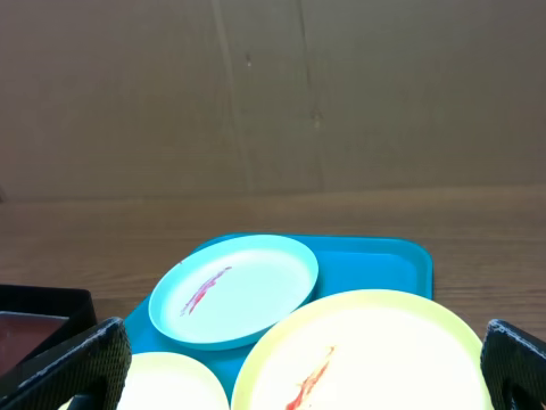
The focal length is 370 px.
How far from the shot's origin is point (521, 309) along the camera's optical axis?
0.314m

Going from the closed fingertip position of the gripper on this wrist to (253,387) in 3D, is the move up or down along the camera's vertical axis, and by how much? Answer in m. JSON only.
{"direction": "down", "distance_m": 0.107}

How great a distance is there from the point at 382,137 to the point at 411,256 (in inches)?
9.59

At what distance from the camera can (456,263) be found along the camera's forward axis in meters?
0.392

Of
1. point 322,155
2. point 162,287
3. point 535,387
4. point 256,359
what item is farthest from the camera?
point 322,155

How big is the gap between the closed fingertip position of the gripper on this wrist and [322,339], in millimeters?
242

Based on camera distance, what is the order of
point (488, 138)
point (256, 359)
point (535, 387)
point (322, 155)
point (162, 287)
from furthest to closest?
point (322, 155) > point (488, 138) > point (162, 287) > point (256, 359) > point (535, 387)

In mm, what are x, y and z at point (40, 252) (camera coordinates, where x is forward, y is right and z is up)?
(645, -385, -79)

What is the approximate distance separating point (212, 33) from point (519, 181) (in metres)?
0.541

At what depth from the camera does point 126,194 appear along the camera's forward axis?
0.818 m

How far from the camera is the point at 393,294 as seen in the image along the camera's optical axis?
12.88 inches

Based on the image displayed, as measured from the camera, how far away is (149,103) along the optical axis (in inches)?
27.79

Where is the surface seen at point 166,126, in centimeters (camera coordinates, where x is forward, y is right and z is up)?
(71.5, -19.9, 14.7)

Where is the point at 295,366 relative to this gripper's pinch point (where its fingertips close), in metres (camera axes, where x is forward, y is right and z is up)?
(0.209, 0.011, -0.098)

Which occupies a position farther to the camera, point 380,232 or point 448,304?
point 380,232

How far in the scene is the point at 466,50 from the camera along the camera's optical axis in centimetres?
49.0

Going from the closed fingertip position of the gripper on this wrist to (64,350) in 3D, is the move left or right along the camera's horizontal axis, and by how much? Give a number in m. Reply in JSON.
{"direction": "left", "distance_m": 0.049}

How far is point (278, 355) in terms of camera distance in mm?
312

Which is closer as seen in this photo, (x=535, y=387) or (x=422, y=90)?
(x=535, y=387)

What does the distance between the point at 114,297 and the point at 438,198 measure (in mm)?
468

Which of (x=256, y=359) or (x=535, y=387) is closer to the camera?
(x=535, y=387)

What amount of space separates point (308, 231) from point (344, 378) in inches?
10.32

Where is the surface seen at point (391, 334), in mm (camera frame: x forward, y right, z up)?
(307, 102, -110)

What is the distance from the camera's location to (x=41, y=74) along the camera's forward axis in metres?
0.763

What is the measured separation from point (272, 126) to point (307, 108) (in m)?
0.072

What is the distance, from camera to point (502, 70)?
0.483 m

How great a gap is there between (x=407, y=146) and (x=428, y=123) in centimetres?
4.7
